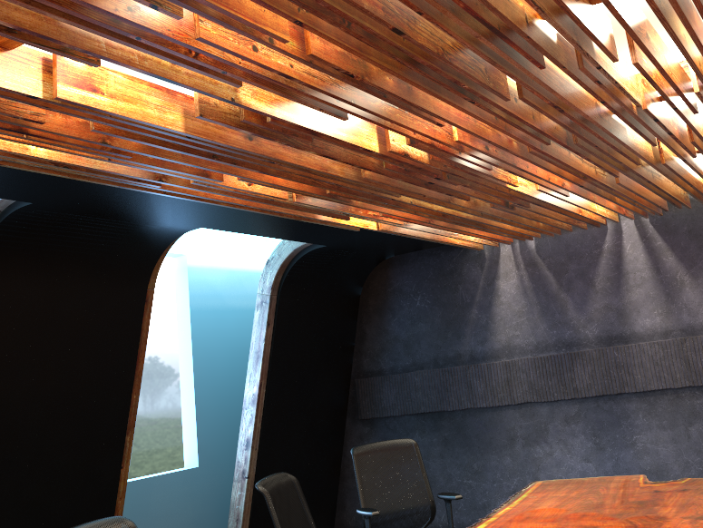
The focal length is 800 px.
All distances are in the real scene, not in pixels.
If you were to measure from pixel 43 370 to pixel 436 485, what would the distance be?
4.53 metres

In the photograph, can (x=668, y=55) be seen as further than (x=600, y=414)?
No

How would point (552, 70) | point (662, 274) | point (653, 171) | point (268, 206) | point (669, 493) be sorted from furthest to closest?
point (662, 274)
point (653, 171)
point (268, 206)
point (669, 493)
point (552, 70)

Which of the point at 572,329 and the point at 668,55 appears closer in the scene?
the point at 668,55

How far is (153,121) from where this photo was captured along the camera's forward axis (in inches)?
142

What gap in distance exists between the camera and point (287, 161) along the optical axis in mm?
4421

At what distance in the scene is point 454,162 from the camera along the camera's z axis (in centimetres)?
483

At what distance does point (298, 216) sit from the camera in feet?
19.4

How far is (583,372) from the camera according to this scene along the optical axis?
26.2 ft

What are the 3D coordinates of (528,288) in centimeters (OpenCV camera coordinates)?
(186, 26, 838)

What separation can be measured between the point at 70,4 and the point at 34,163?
5.47ft

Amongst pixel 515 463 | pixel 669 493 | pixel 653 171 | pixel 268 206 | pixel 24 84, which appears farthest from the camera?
pixel 515 463

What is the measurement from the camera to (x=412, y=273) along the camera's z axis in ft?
30.0

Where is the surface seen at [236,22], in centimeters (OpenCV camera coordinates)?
(-40, -84, 273)

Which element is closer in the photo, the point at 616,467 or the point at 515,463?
the point at 616,467

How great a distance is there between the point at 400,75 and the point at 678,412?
553 centimetres

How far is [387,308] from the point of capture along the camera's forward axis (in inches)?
366

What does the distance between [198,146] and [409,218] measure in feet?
8.91

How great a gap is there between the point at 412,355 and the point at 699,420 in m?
3.06

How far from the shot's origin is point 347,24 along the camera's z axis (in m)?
2.83

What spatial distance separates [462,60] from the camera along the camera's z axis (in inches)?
132

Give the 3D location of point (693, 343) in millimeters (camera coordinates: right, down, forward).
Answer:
(3192, 739, 7444)

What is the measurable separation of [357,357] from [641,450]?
3288mm
